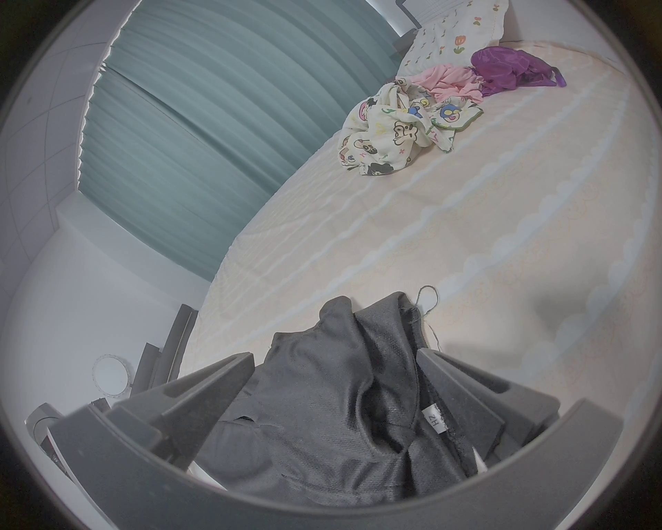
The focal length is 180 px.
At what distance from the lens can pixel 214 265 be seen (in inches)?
82.05

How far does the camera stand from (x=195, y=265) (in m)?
2.047

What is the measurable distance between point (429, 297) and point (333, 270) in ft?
0.427

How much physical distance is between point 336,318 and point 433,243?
0.379ft

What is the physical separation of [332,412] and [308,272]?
198 millimetres

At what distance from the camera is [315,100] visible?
3.316 ft

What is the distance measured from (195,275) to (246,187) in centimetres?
161.4

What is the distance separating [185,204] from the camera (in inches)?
57.47

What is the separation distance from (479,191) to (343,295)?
179mm

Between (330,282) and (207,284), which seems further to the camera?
(207,284)

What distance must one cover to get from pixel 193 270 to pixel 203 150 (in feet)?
5.367

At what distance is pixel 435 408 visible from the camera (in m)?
0.085

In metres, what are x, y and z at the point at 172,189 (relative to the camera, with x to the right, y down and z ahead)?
(-1.561, -0.740, 1.317)

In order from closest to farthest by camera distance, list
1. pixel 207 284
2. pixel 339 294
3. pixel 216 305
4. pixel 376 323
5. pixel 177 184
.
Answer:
pixel 376 323 < pixel 339 294 < pixel 216 305 < pixel 177 184 < pixel 207 284

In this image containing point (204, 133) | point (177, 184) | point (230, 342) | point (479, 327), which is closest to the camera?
point (479, 327)

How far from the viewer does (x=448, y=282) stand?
0.125 metres

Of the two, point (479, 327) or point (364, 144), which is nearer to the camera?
point (479, 327)

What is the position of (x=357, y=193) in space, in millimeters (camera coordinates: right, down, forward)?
(48, -128, 302)

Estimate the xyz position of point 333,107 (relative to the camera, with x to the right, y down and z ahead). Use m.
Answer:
(0.022, -1.163, 1.060)

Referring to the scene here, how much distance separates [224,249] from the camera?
1.935 metres

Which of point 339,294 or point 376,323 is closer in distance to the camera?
point 376,323

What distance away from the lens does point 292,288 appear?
0.287 meters

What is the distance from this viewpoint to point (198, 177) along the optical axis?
51.23 inches
